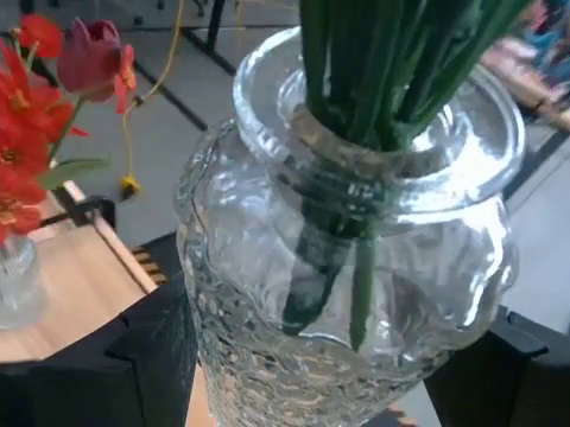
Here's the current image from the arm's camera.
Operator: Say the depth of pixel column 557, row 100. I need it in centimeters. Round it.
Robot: About 237 centimeters from the camera.
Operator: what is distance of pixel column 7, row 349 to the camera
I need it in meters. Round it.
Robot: 0.36 meters, roughly.
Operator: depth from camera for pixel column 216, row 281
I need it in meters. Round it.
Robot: I'd estimate 0.07 meters.
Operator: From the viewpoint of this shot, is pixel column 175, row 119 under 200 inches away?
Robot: yes
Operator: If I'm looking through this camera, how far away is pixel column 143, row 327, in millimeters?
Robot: The camera is 68 millimeters from pixel column 143, row 327.
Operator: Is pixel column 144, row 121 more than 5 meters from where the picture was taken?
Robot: no
